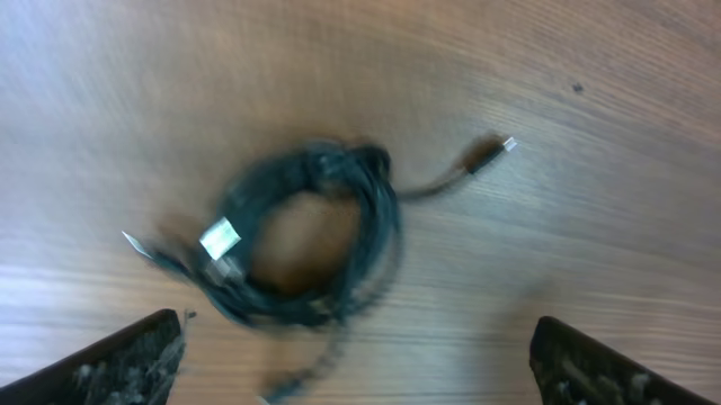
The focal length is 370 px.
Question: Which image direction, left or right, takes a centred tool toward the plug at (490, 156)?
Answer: right

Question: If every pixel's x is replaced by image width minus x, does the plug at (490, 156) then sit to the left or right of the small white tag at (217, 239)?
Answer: left

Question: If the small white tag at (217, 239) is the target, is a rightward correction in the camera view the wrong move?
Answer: yes

